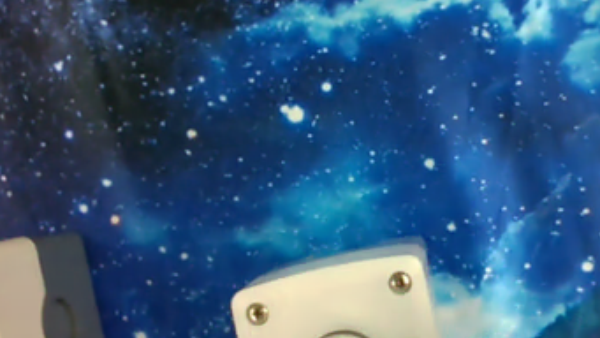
In this photo, does pixel (482, 85) lie less than 500 mm from the point the shot was taken from? (yes/no)

yes

Tell me how far into the scene pixel (468, 55) sits, measured from the camera. Use millimetres. Number only.

345

Please compute the straight-line distance between pixel (426, 36) and pixel (532, 64). Use millimetres. Number only.

49

What distance is pixel (426, 36) from the camera at, in millimetres? Number only.

348

I want to know how far pixel (530, 36) is from the camera. Use millimetres. Number only.

341

What's the depth of pixel (280, 29) in this frame, in millimetres? Number only.

361

what is distance of pixel (532, 64) to the camera
Use millimetres. Number only.

341

How far is pixel (150, 259) from me, looking through this camera, in millimetres? Number only.

371

